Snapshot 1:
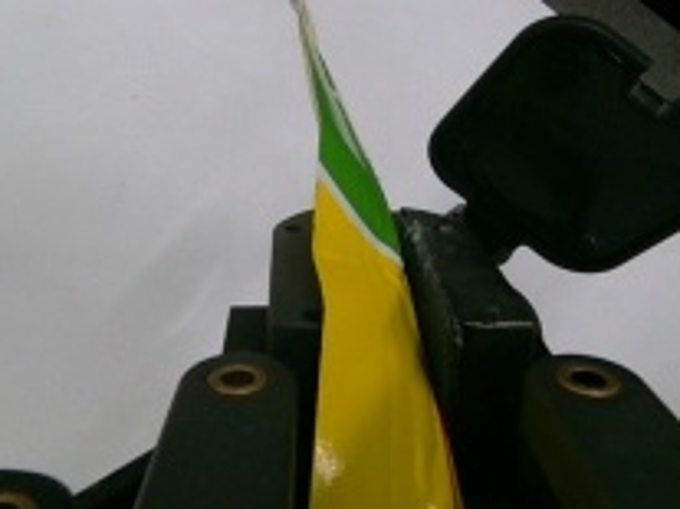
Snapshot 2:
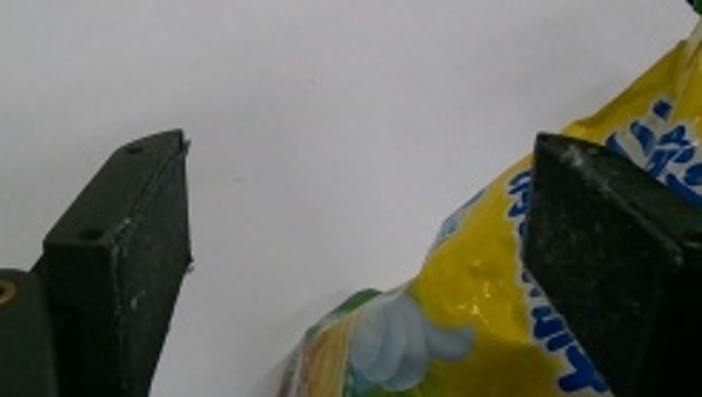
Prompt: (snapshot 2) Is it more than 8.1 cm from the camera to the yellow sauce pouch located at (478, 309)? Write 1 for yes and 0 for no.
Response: 1

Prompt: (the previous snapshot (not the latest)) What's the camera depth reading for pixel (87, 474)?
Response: About 25.1 cm

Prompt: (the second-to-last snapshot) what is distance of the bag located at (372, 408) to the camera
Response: About 8.2 cm

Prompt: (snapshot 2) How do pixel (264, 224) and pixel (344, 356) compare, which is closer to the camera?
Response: Pixel (344, 356)

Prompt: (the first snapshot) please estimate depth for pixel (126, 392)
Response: About 26.6 cm

